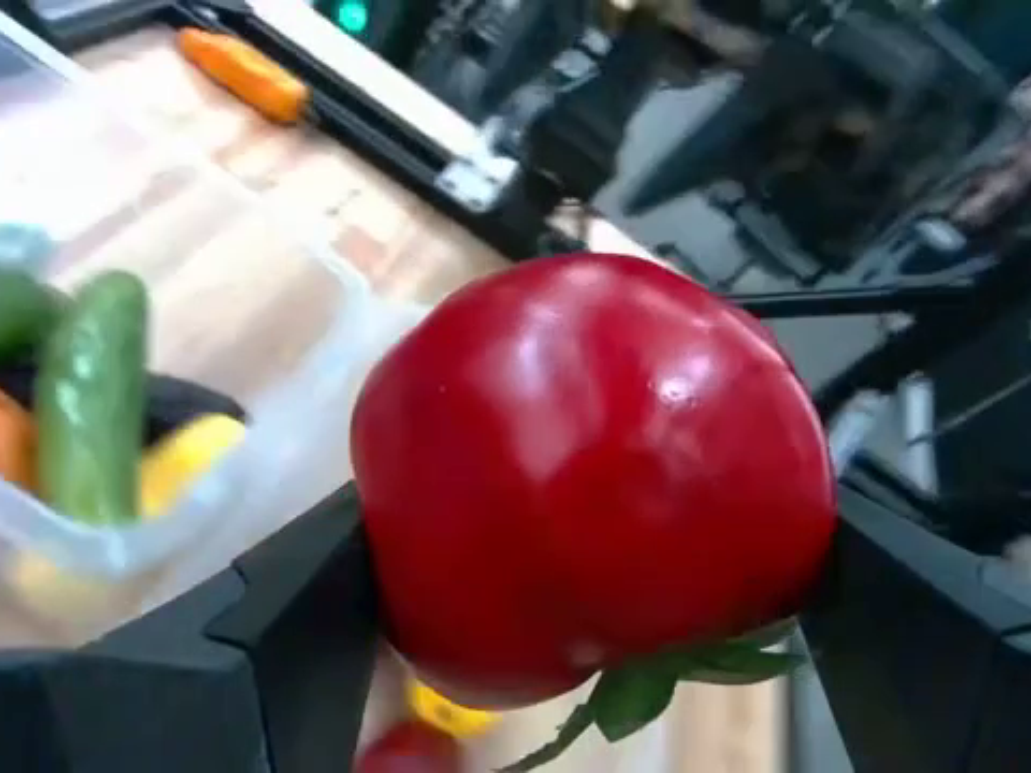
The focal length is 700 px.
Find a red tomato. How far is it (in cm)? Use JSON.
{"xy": [593, 454], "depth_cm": 7.6}
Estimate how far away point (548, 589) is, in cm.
7.8
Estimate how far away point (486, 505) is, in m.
0.078
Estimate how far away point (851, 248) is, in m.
1.874
